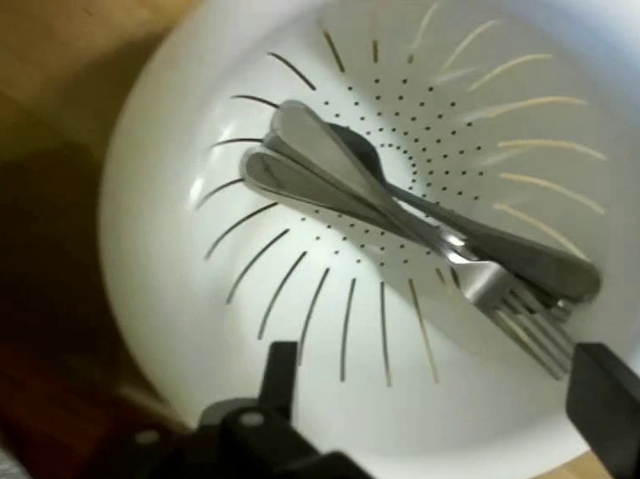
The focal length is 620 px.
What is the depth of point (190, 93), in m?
0.249
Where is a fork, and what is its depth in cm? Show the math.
Position in the image: (301, 138)
Endpoints: (267, 137), (562, 326)
Size in the image = sqrt((562 - 267)**2 + (326 - 137)**2) = 350 px
Real size ~ 19.6 cm
Depth = focal length * real size / size in the image = 620 * 19.6 / 350 = 34.7 cm
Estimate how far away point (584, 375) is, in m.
0.169
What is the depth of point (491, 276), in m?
0.346
